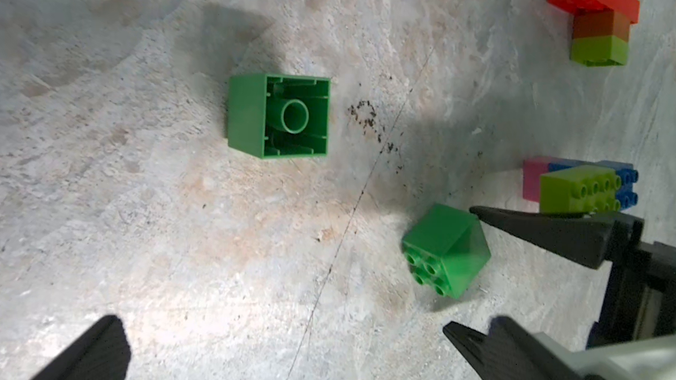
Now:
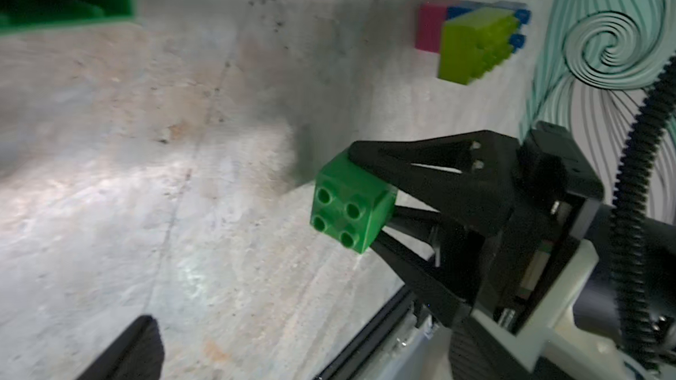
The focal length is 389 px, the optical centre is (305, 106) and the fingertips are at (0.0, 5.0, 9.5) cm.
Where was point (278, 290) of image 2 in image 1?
out of view
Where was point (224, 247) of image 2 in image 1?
[349, 342]
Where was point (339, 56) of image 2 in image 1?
[447, 196]
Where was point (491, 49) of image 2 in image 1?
[591, 200]
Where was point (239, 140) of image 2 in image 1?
[367, 250]
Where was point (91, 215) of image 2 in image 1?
[271, 280]
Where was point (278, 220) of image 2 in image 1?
[394, 333]
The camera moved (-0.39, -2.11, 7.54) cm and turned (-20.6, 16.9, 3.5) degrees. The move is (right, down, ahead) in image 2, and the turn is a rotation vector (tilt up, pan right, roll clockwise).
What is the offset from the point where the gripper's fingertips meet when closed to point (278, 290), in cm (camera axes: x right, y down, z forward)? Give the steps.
In image 1: out of view, so can't triangulate
Depth ≈ 23.1 cm
Right of the camera ≈ -1.6 cm
Down from the camera ≈ 10.2 cm
From the fingertips = (right, down, depth) − fingertips = (-1.6, 10.2, 23.1) − (0.0, 5.0, 9.5) = (-1.6, 5.2, 13.6) cm
Between the fingers? no
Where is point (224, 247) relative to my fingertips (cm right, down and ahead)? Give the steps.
In image 1: (349, 342)
Lens distortion: small, but non-square pixels can throw off triangulation
Depth ≈ 18.6 cm
Right of the camera ≈ -3.9 cm
Down from the camera ≈ 6.3 cm
From the fingertips = (right, down, depth) − fingertips = (-3.9, 6.3, 18.6) − (0.0, 5.0, 9.5) = (-3.9, 1.3, 9.1) cm
Between the fingers? no
